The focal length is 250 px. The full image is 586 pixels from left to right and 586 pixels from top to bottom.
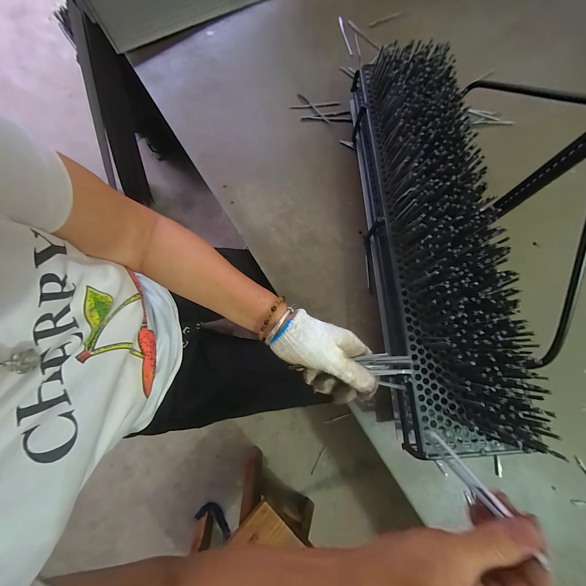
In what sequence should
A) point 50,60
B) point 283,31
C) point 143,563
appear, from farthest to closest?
point 50,60 → point 283,31 → point 143,563

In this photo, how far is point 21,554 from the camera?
0.504 feet

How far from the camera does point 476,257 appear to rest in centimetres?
29.8

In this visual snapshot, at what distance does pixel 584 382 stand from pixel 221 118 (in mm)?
817

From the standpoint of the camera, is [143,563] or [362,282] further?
[362,282]

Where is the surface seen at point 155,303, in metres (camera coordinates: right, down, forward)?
(-0.231, 0.017, 0.420)

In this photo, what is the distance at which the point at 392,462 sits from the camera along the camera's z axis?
0.377 m

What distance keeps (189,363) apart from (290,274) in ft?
0.783

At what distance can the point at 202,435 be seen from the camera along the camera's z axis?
0.879 metres

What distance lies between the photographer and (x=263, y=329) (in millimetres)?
281

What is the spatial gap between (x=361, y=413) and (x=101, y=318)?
0.369 meters

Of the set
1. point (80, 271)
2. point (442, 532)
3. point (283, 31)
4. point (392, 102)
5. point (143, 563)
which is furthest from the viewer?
point (283, 31)

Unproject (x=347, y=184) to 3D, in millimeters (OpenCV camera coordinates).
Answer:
(103, -204, 472)

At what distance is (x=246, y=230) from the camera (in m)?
0.452

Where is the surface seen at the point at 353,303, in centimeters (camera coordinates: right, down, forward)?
(10.2, 1.7, 42.3)

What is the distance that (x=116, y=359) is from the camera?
25.2cm

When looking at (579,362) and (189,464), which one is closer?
(579,362)

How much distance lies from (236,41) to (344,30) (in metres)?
0.245

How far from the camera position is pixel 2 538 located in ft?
0.483

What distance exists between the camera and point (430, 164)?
1.102 ft

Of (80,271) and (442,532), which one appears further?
(80,271)

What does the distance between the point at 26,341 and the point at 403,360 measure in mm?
347

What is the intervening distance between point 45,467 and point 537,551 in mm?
343
